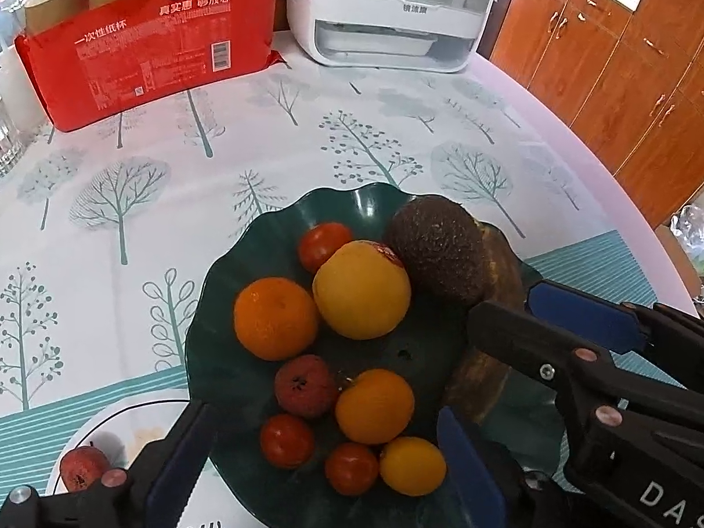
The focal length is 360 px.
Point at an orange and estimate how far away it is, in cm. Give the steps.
Pixel: (375, 406)
Opposite edges: (346, 437), (404, 380)
Apparent span = √((404 - 346)² + (437 - 380)²) = 81 px
Physical span ≈ 4.0 cm
Distance = focal length · physical span / apparent span = 360 · 4.0 / 81 = 17.8 cm
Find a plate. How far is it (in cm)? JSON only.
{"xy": [231, 351], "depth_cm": 19.3}
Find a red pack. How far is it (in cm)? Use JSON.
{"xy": [144, 58], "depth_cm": 27.0}
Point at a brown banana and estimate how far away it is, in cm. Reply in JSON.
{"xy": [478, 386], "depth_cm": 17.7}
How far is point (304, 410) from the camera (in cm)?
17.3
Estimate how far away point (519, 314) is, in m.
0.11
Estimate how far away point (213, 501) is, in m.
0.17
